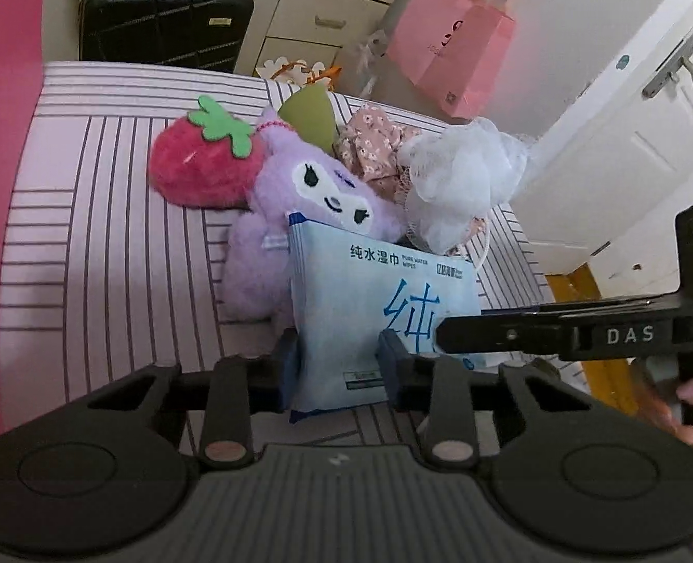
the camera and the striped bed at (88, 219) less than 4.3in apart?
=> No.
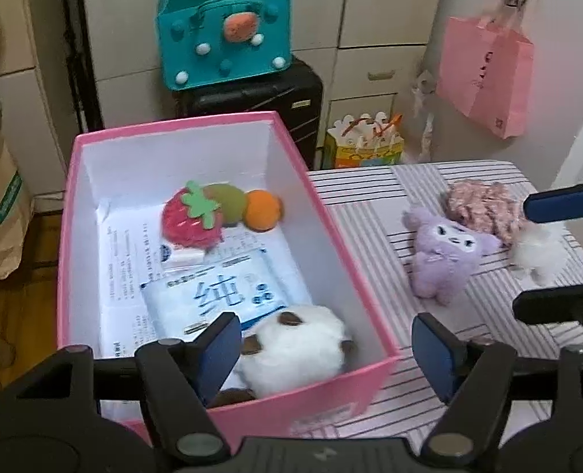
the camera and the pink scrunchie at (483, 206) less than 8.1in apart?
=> No.
